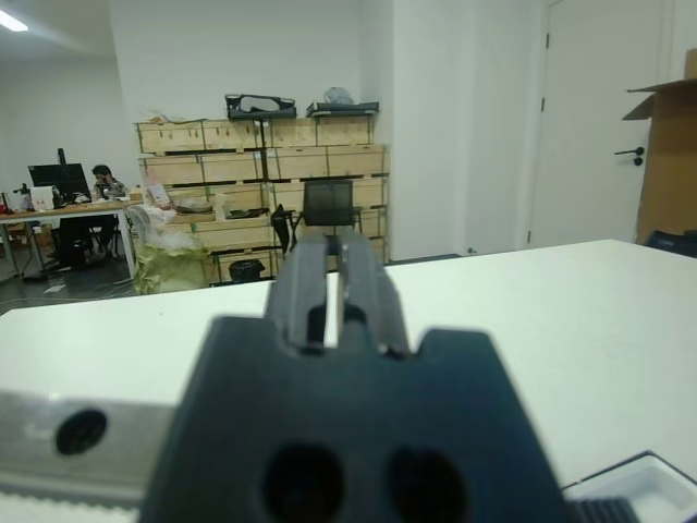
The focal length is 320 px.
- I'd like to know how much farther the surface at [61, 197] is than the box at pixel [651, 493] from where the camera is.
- 2.77 meters
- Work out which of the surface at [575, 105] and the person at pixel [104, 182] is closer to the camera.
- the surface at [575, 105]
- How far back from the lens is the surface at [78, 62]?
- 3.08 meters
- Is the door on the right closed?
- Yes, the door on the right is closed.
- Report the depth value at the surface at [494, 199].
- 2.89 meters
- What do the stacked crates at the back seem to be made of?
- They seem to be made of light-coloured wood.
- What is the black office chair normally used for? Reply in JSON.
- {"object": "office chair", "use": "sitting on"}
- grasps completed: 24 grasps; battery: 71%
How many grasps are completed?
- 24 grasps have been completed.
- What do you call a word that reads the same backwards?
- A palindrome
